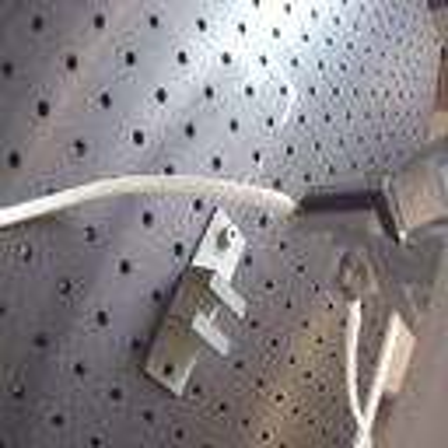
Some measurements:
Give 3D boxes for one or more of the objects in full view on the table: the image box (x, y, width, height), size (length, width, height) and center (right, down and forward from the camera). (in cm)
- silver metal bracket: [144, 210, 101, 186], [8.8, 3.2, 2.9], [-0.9, 3.6, 21.4] cm

